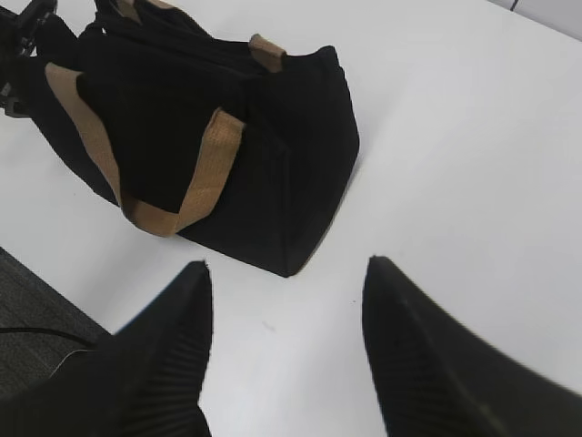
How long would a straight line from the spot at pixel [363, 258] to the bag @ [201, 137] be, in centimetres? 20.8
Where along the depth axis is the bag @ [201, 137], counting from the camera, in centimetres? 30.8
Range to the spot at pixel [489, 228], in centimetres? 43.2
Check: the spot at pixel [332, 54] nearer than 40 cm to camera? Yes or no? Yes.
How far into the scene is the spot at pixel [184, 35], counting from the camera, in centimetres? 30.7
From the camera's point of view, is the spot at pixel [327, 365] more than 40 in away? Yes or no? No.
